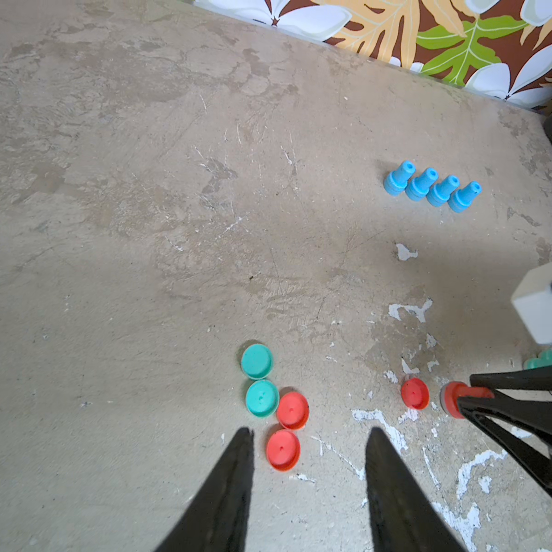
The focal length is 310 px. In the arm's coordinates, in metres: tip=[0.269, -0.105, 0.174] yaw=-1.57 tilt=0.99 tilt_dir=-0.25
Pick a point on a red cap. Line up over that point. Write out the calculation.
Red cap: at (293, 412)
Going straight down, the gripper lands at: (236, 443)
Error right in the image ≈ 0.042 m
Error up in the image ≈ 0.021 m
Image right, in the arm's axes = (cos(yaw), sin(yaw)) = (cos(-1.57), sin(-1.57)) = (0.001, -1.000)
Image up, in the arm's axes = (-sin(yaw), cos(yaw)) = (1.000, 0.001)
Move = error right × image right + error up × image up = 0.042 × (0.001, -1.000) + 0.021 × (1.000, 0.001) = (0.021, -0.042) m
Goal = tip + move = (0.269, -0.105) + (0.021, -0.042) = (0.290, -0.147) m
Distance to move = √(0.021² + (-0.042)²) = 0.047 m
Already lined up (within 0.02 m)? 0.047 ≥ 0.02, so no
